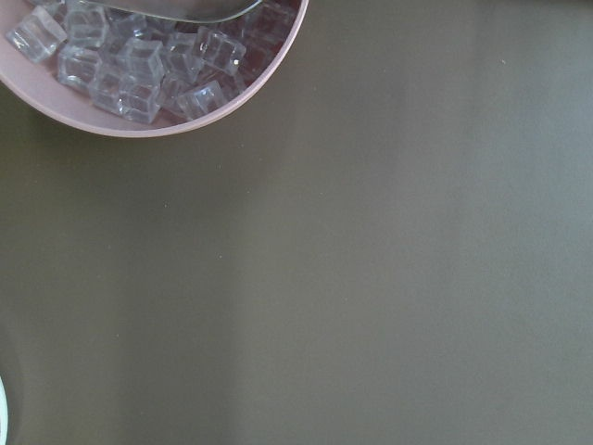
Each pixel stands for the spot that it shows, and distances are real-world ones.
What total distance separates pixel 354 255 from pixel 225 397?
0.500ft

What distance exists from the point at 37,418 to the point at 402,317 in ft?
0.988

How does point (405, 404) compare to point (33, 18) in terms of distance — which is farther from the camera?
point (405, 404)

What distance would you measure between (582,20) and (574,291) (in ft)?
0.702

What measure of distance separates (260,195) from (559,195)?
0.776 ft

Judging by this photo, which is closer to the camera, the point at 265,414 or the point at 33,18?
the point at 33,18

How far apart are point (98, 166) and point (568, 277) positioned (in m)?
0.381

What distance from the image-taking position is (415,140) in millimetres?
335

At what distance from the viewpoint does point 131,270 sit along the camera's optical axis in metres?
0.334

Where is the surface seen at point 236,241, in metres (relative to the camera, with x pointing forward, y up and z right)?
(0.335, -0.016, -0.047)

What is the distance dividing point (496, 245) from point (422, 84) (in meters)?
0.139

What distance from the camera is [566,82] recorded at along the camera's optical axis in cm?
33.5

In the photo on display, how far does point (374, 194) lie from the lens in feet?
1.102

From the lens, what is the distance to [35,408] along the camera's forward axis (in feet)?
1.107

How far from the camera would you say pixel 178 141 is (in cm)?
33.1

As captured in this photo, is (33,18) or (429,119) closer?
(33,18)

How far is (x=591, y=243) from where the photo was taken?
341mm

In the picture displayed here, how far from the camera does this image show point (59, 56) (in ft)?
0.923

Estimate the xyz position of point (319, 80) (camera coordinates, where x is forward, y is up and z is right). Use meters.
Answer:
(0.331, 0.109, 0.017)

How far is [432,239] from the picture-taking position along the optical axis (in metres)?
0.338

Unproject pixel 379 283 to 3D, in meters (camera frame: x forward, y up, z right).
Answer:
(0.339, -0.049, 0.066)
